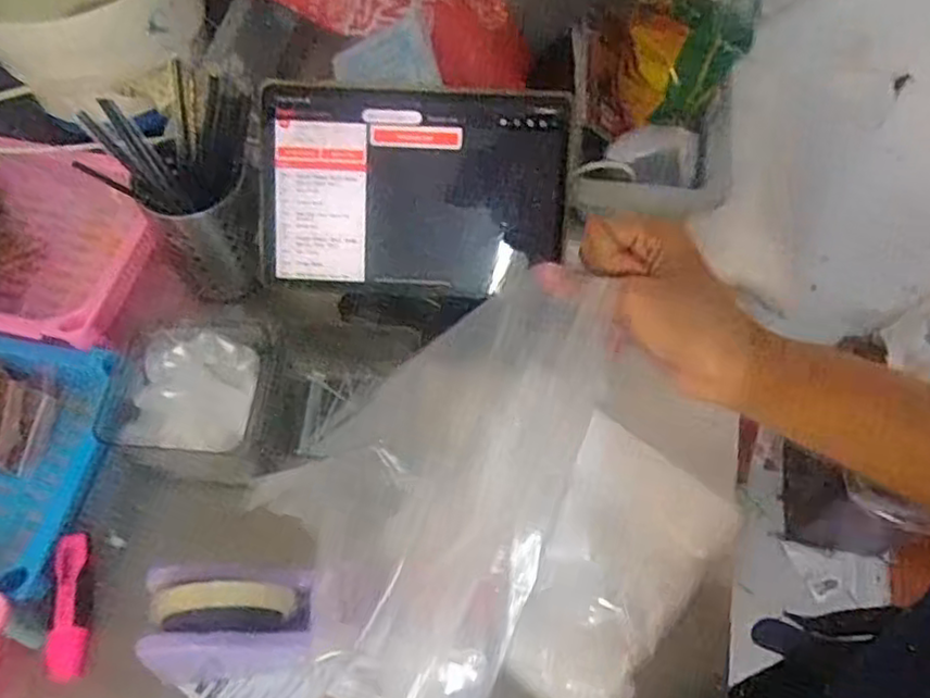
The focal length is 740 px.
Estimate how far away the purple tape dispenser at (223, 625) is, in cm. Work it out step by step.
Opposite edges: (136, 644), (309, 644)
Actual span: about 11.6 cm
Apparent span = 309 - 136 = 173 px
Distance = focal length * actual span / apparent span = 740 * 11.6 / 173 = 49.6 cm
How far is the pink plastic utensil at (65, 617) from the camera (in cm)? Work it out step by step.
Opposite edges: (78, 532), (61, 683)
Actual span: about 11.1 cm
Apparent span = sqrt((78 - 61)^2 + (683 - 532)^2) = 152 px
Distance = focal length * actual span / apparent span = 740 * 11.1 / 152 = 54.0 cm
